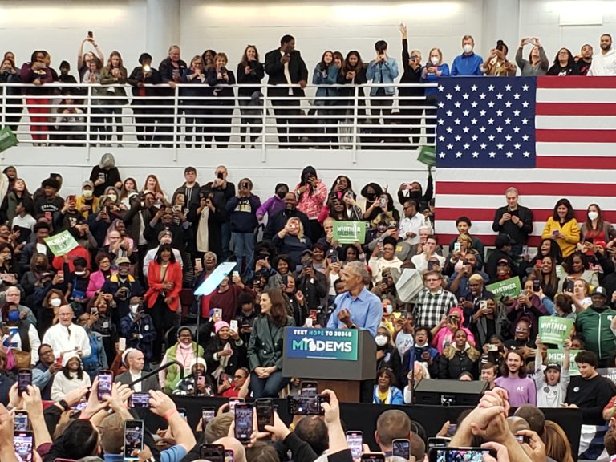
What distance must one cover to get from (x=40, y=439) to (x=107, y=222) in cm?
1167

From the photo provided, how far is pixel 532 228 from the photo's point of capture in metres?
17.9

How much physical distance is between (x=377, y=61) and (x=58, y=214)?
17.1ft

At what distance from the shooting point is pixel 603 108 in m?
18.2

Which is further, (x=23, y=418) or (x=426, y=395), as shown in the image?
(x=426, y=395)

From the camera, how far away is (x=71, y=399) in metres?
7.52

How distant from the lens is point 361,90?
20892 millimetres

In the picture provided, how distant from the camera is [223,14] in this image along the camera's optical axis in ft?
81.1

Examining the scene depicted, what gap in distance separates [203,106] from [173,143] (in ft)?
2.36

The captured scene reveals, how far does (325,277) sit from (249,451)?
9.93 m

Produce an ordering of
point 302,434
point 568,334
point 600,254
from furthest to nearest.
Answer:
point 600,254 → point 568,334 → point 302,434

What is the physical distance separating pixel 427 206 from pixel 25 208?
550 centimetres

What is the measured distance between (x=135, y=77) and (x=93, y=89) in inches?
35.9

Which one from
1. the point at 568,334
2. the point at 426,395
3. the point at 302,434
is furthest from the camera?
the point at 568,334

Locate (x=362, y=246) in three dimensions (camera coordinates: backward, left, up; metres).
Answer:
(-17.49, -0.68, -0.20)

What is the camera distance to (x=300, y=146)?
20667 mm

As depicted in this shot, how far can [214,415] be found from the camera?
29.3 feet

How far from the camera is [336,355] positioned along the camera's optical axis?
1081 centimetres

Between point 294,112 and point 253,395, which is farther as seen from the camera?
point 294,112

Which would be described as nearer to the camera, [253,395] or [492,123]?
[253,395]

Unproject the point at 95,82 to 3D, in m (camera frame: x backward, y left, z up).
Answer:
(-21.57, 3.30, 2.31)

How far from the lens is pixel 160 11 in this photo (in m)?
24.2

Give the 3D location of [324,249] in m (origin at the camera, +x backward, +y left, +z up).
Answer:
(-17.36, -0.21, -0.24)
